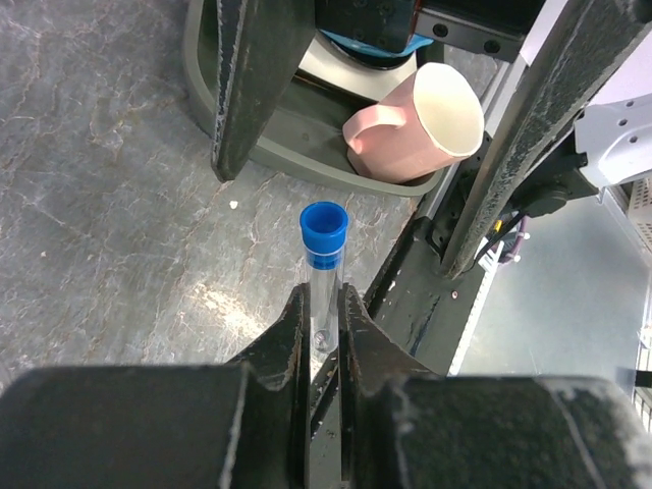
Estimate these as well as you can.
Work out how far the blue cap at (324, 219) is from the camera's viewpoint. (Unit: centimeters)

11.2 cm or so.

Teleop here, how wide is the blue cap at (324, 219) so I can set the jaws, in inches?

Just about 0.5 in.

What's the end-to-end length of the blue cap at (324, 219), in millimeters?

I'd say 20 mm.

